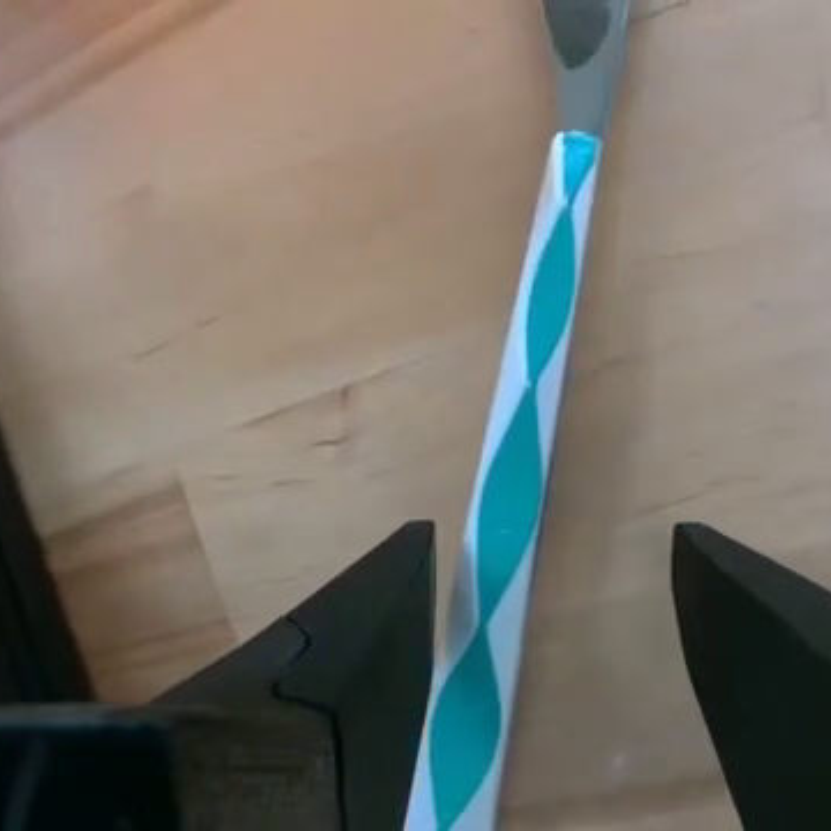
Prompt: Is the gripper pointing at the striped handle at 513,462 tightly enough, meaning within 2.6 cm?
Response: Yes.

